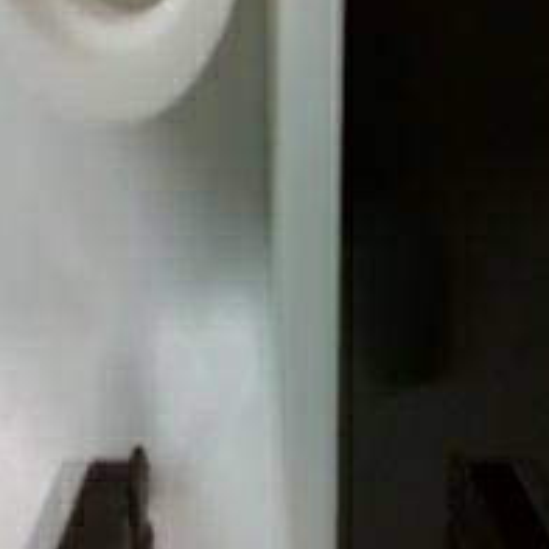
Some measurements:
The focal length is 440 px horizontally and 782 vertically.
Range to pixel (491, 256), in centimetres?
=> I'd say 9.1 centimetres.
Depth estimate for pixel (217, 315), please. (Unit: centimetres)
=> I'd say 8.3 centimetres.
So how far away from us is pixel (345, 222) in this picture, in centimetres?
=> It's 8.6 centimetres away.
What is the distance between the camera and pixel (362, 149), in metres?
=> About 0.083 metres.
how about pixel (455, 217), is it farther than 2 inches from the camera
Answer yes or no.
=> yes
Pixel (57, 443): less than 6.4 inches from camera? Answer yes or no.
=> yes
